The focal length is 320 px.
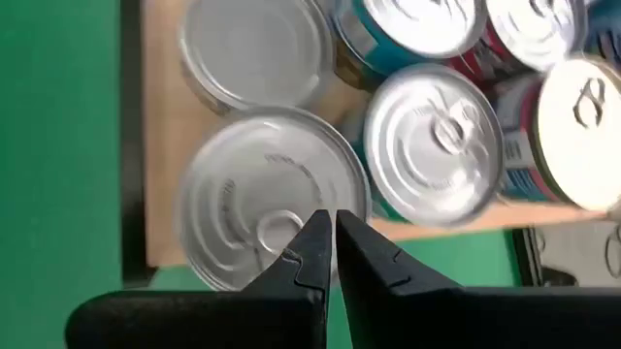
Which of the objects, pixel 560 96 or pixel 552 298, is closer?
pixel 552 298

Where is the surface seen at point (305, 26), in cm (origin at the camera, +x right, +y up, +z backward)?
(-0.3, 8.6, -18.0)

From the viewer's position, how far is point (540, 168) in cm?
16.9

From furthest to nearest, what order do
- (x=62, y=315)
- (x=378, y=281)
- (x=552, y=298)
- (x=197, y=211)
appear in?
(x=62, y=315), (x=197, y=211), (x=378, y=281), (x=552, y=298)

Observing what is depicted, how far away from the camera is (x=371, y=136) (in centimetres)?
15.7

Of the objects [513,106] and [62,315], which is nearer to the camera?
[513,106]

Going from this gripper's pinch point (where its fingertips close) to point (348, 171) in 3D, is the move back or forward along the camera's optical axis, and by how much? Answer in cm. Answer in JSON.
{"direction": "forward", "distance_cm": 4.4}

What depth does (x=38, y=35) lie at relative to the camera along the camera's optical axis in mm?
289

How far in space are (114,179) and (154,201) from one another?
158 mm

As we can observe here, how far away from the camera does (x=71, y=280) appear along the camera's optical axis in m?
0.285

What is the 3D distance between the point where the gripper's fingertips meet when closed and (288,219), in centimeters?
4.1

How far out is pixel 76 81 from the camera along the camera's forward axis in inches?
11.65

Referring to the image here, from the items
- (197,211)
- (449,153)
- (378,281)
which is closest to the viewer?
(378,281)

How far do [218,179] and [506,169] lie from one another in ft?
0.532

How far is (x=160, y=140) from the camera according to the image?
183mm

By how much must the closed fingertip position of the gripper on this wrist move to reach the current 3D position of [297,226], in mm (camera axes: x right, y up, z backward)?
(-17, -5, -35)

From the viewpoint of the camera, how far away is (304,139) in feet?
0.492

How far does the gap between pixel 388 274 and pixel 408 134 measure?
115mm

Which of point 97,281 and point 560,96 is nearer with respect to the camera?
point 560,96

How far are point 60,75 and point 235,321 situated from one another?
360mm

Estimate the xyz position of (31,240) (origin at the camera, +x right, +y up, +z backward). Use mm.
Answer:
(-248, -58, -277)

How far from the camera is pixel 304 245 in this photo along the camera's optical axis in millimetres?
77

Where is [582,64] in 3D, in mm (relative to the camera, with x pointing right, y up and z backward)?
(157, 64, -179)

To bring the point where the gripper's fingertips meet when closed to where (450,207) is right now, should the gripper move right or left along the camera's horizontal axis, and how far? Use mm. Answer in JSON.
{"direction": "right", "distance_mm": 65}

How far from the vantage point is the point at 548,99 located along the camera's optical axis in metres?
0.170

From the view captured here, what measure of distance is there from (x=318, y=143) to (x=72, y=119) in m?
0.271

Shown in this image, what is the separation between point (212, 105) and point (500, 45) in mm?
178
